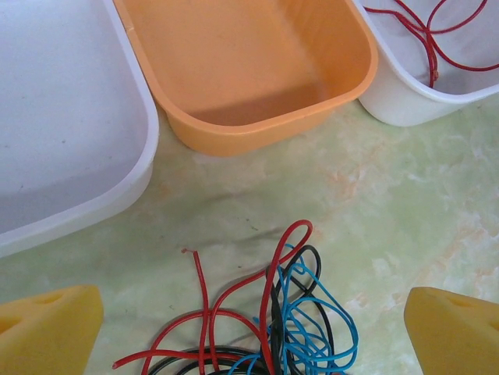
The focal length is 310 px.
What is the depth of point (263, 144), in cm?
23.3
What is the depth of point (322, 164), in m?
0.257
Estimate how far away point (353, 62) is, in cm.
23.4
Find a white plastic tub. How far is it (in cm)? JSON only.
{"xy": [79, 116], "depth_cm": 23.0}
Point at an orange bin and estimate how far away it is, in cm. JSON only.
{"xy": [245, 74], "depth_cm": 26.7}
